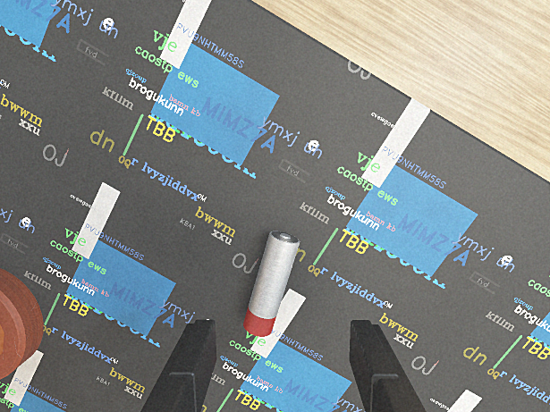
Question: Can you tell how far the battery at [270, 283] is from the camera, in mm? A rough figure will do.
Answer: 212

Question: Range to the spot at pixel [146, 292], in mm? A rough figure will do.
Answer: 243

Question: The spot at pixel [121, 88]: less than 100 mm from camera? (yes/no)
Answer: No

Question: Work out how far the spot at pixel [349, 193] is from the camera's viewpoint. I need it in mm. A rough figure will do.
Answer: 217

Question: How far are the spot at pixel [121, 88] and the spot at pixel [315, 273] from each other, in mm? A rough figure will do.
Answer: 182

